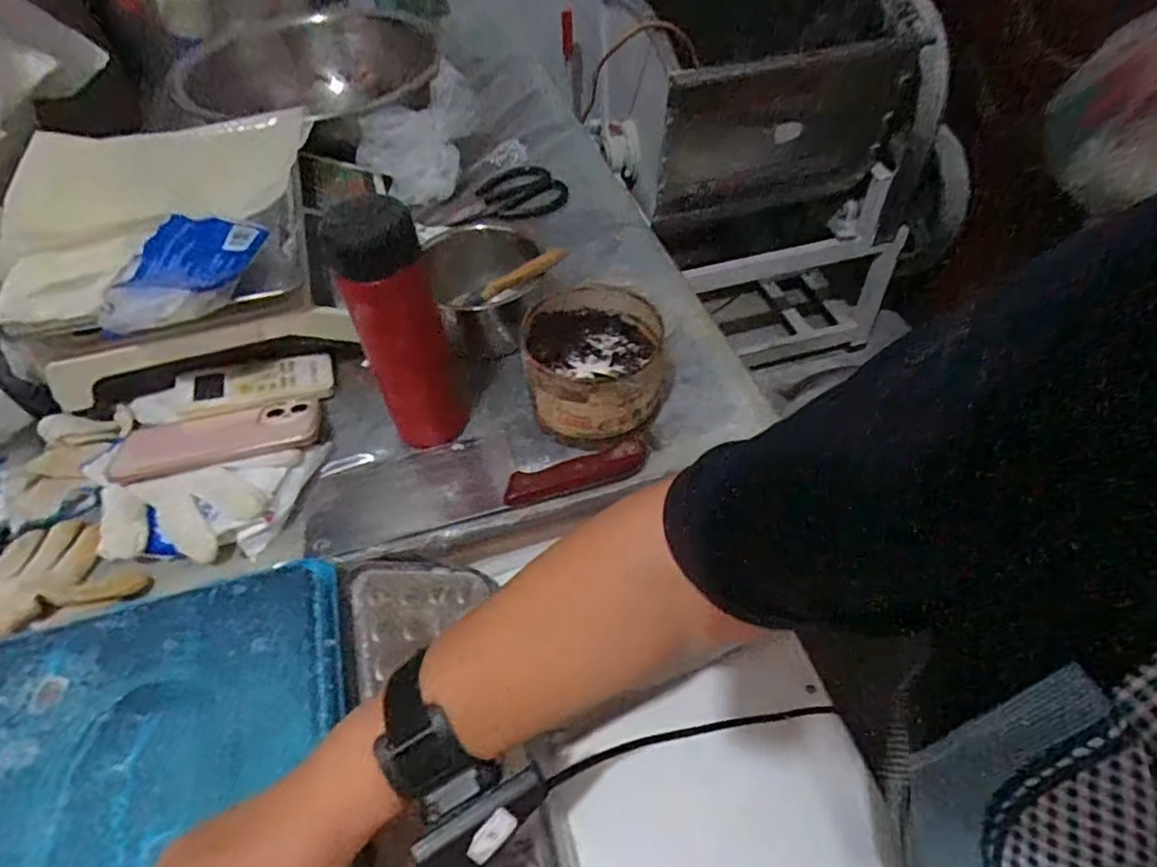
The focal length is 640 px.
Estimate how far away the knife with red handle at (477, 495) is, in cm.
54.0
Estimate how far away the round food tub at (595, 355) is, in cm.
56.5
